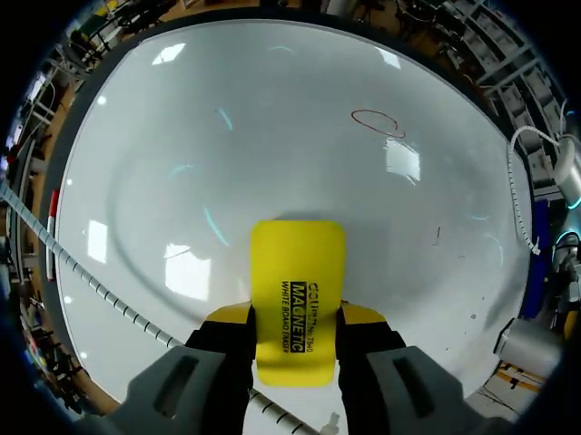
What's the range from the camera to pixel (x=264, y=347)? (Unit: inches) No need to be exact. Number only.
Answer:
3
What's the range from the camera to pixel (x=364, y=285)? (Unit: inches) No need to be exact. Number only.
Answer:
5
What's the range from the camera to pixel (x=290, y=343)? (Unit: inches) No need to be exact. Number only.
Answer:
3
